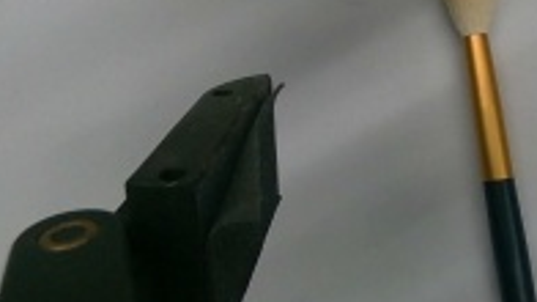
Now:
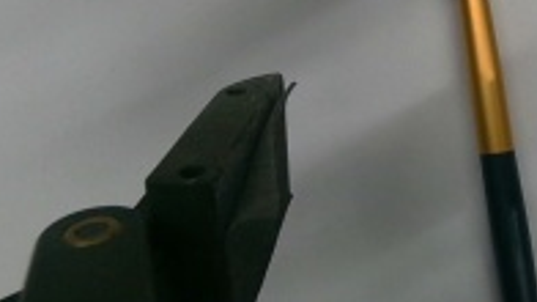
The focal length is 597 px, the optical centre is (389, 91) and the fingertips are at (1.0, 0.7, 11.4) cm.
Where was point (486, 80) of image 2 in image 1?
[488, 117]
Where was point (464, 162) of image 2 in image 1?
[468, 189]
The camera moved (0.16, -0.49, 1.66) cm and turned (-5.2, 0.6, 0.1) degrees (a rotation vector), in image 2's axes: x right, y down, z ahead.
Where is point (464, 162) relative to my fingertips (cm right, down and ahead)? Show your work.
Same point in image 1: (468, 189)
Lens distortion: small
Without the rotation = (468, 189) rotated by (5.2, -0.6, -0.1) degrees = (461, 134)
Shift in y = 134 − 162 = -28 px
Pixels from centre = 134 − 91 = 43 px
Depth = (focal length × move down − pixels from centre × move ahead) ÷ shift = (597 × (-0.49) − 43 × 1.66) ÷ (-28) = (-292.53 − 71.38) ÷ (-28) = -363.91 ÷ (-28) = 13.0 cm
Right of the camera = (x − centre x) × depth ÷ focal length = (464 − 389) × 13.0 ÷ 597 = 1.6 cm
Down from the camera = (y − centre y) × depth ÷ focal length = (162 − 91) × 13.0 ÷ 597 = 1.5 cm
From the fingertips = (right, down, depth) − fingertips = (1.6, 1.5, 13.0) − (1.0, 0.7, 11.4) = (0.6, 0.8, 1.6) cm
Would closing now pinch that exact spot? maybe
